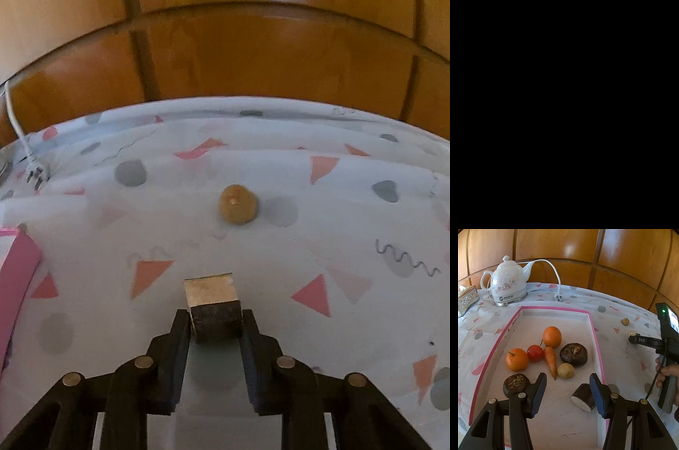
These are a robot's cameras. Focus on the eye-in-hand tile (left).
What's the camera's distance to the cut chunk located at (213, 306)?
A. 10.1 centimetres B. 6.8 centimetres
A.
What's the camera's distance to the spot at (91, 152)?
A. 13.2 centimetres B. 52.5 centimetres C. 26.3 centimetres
C.
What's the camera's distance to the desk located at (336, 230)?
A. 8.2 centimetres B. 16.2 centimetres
B.
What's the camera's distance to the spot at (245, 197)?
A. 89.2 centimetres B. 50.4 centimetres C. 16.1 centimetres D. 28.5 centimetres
C.
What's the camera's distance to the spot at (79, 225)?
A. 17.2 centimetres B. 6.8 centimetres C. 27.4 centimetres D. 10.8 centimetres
A.
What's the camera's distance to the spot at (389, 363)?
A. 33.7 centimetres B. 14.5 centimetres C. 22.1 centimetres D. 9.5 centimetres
D.
